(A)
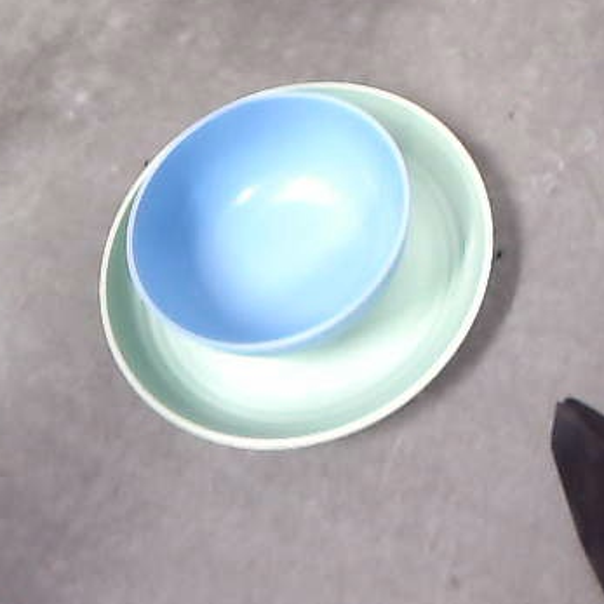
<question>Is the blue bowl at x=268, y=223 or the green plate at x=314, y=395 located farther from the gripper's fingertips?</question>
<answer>blue bowl</answer>
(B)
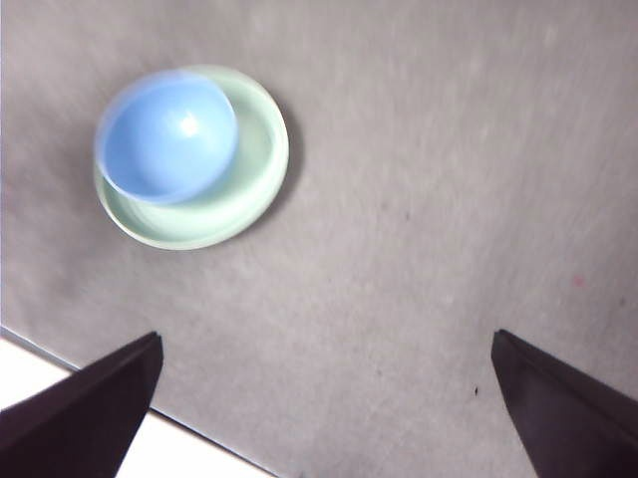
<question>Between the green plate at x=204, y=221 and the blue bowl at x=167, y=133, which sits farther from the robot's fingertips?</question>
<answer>blue bowl</answer>
